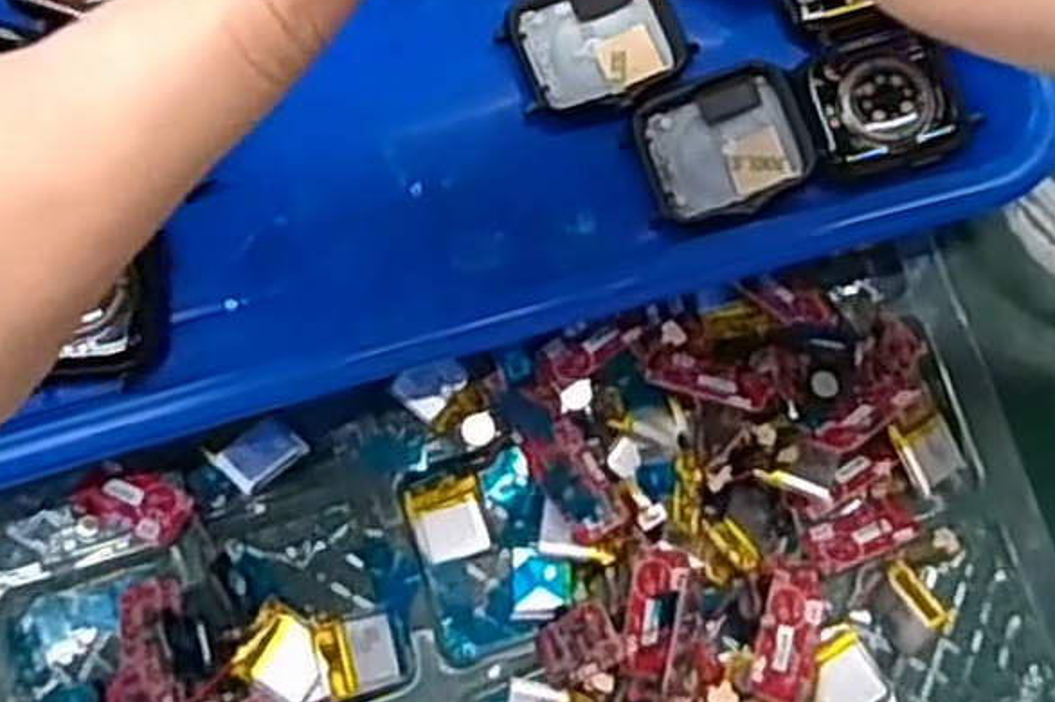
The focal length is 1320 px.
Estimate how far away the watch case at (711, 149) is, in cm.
34.3
